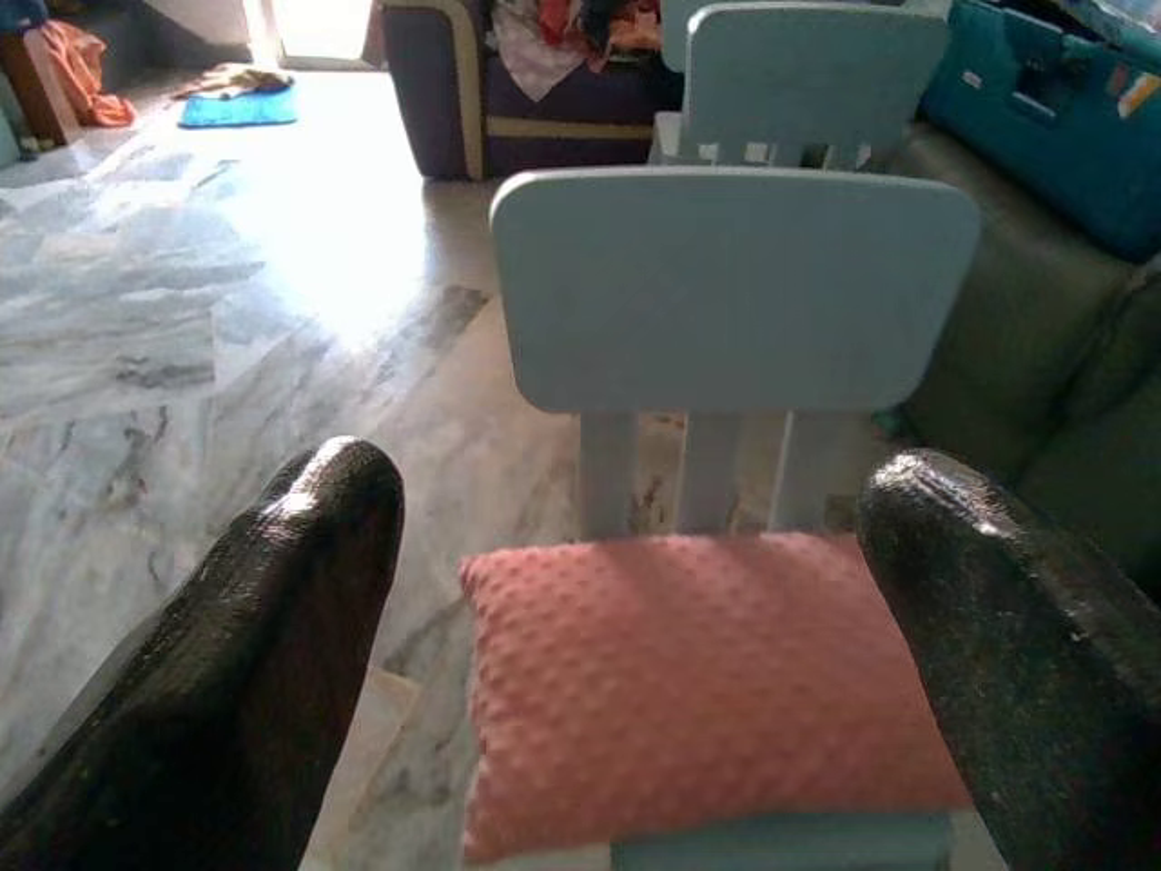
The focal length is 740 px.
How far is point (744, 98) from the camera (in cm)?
103.5
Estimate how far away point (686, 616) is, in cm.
55.1
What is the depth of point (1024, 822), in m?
0.071
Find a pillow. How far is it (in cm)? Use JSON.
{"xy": [675, 681], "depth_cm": 51.3}
